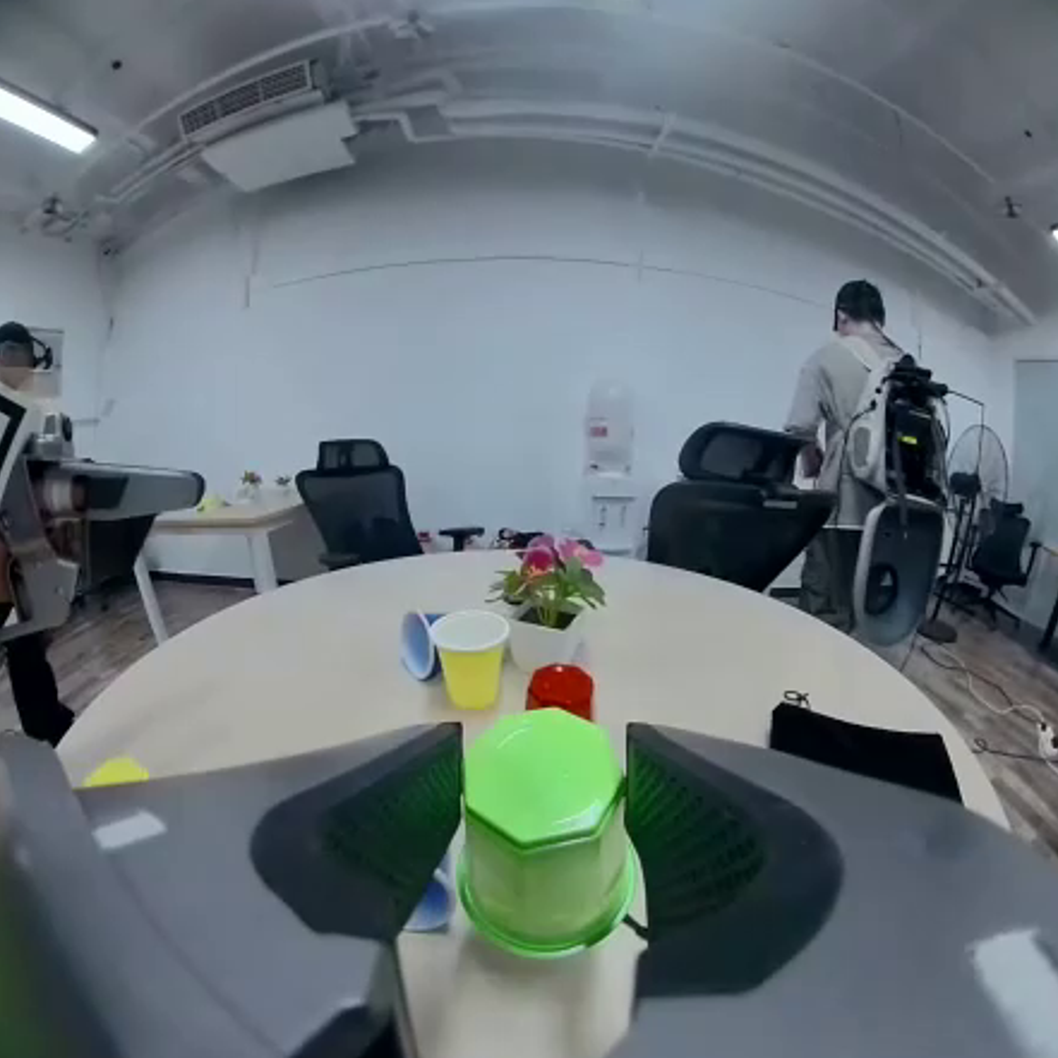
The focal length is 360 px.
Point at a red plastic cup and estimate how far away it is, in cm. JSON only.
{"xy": [557, 694], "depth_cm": 23.8}
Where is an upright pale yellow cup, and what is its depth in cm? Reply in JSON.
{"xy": [473, 656], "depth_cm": 29.8}
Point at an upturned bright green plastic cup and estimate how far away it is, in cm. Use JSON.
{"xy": [545, 857], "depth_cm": 9.0}
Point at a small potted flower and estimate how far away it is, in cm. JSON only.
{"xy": [552, 574], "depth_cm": 35.2}
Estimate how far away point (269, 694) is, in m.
0.311
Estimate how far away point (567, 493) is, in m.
2.176
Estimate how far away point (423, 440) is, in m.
2.054
